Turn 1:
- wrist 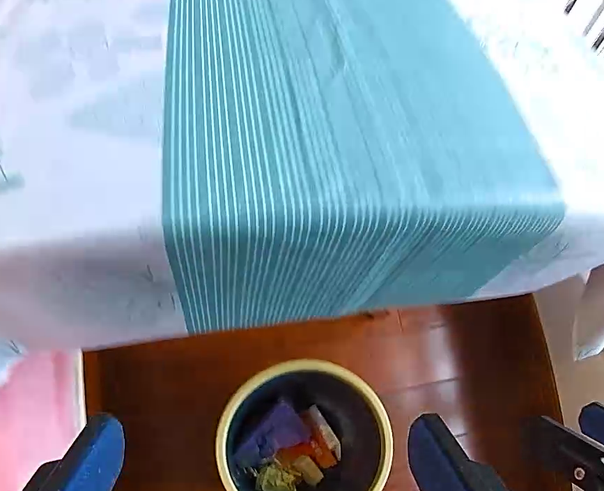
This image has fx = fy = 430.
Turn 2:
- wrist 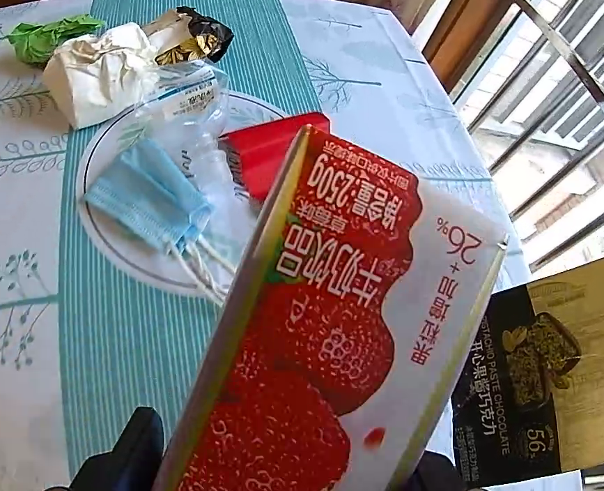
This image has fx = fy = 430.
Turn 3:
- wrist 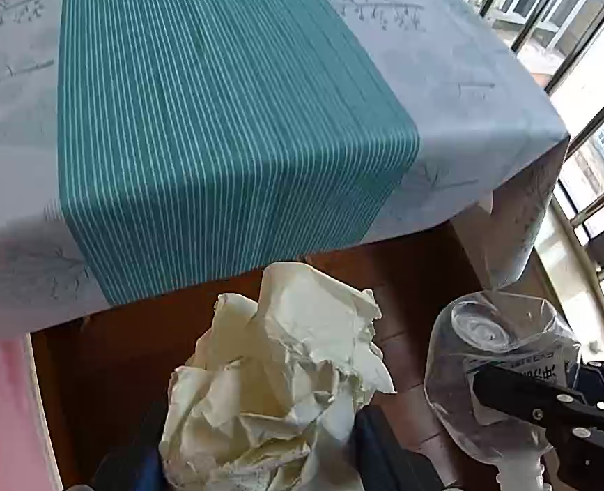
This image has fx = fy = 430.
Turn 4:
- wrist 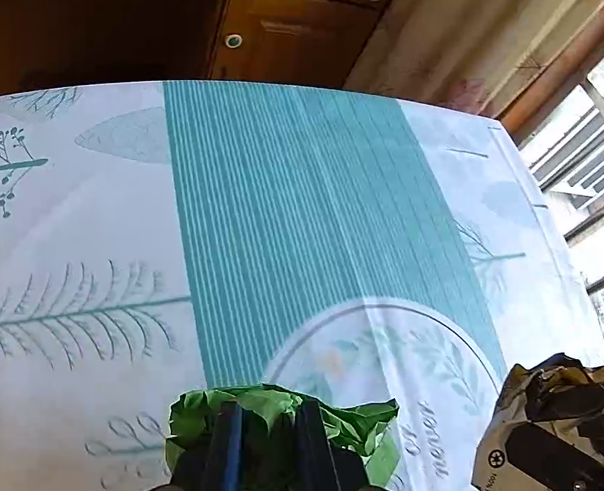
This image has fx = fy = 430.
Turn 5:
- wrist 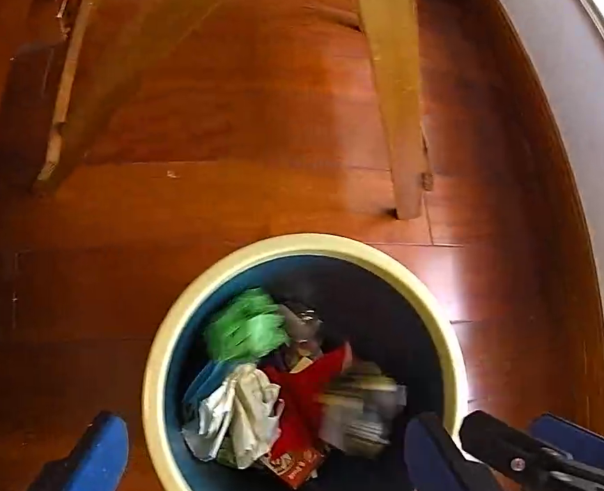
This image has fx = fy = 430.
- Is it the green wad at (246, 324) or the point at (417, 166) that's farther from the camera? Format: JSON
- {"answer": "point at (417, 166)"}
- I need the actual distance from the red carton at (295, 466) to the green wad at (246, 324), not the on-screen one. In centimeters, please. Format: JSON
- {"answer_cm": 15.4}
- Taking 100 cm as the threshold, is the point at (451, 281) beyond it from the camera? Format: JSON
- {"answer": false}
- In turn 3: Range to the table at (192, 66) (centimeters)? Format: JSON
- {"answer_cm": 27.9}
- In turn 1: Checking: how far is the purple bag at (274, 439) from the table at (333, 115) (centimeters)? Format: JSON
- {"answer_cm": 61.1}
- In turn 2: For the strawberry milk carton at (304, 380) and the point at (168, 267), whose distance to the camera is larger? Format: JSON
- {"answer": "point at (168, 267)"}
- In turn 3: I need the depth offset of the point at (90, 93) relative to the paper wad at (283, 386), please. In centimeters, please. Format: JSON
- {"answer_cm": 15.9}
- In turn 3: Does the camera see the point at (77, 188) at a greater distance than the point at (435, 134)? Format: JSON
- {"answer": false}
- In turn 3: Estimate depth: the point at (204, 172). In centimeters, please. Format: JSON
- {"answer_cm": 24.1}
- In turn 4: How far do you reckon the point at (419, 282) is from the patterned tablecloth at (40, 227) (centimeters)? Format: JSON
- {"answer_cm": 26.5}
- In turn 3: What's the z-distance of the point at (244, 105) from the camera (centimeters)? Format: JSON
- {"answer_cm": 26.8}
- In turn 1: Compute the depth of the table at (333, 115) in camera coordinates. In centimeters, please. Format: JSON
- {"answer_cm": 22.6}
